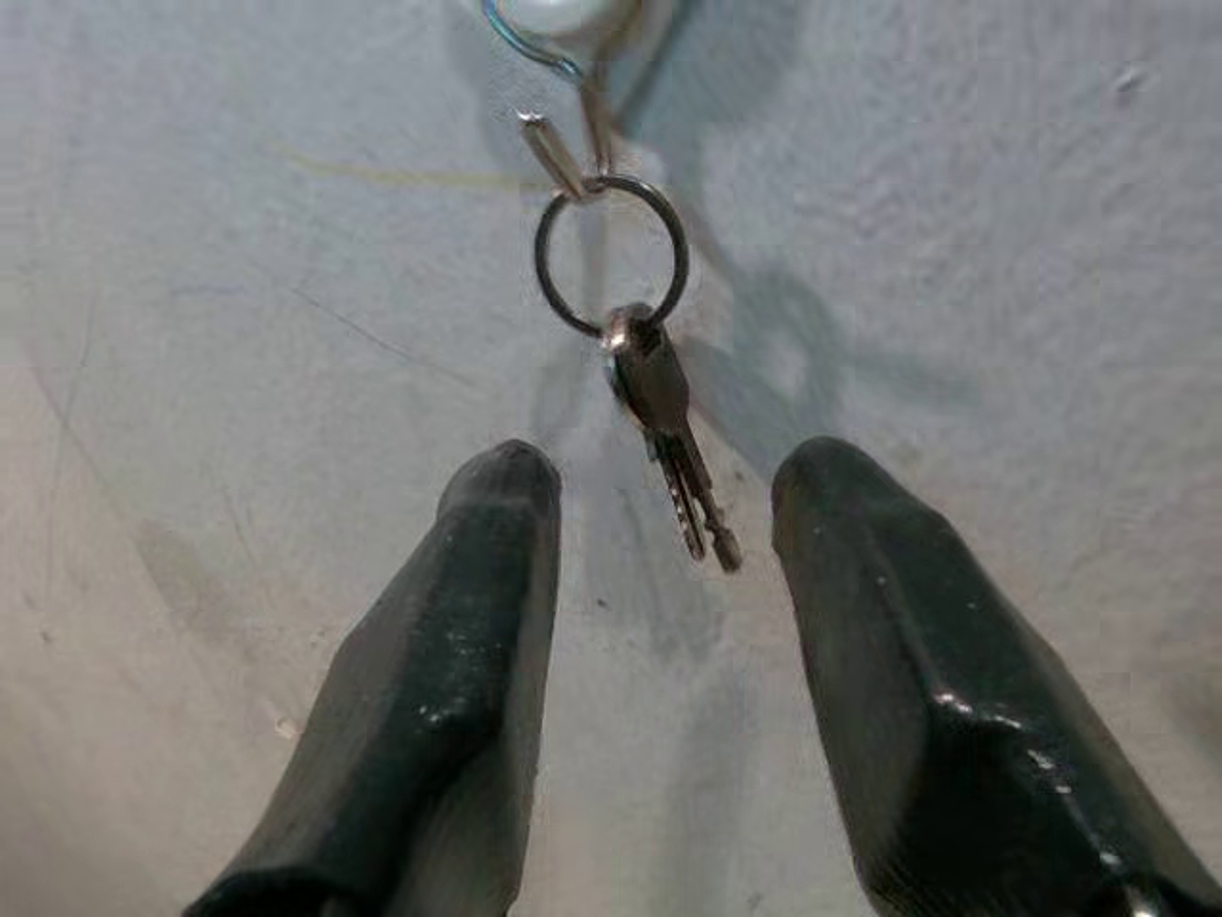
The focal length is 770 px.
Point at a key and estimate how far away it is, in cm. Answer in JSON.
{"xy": [646, 377], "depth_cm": 13.4}
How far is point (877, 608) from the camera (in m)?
0.07
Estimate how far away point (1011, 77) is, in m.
0.10
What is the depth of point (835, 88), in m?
0.11
